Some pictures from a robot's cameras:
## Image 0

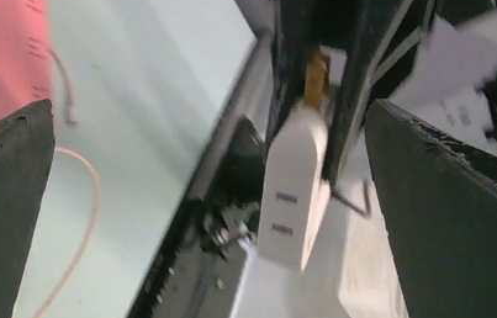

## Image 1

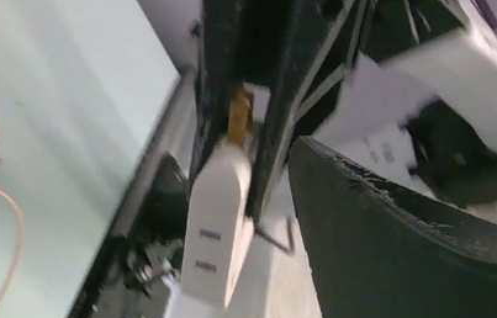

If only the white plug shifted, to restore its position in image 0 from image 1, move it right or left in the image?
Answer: right
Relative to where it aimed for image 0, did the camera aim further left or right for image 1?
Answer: right
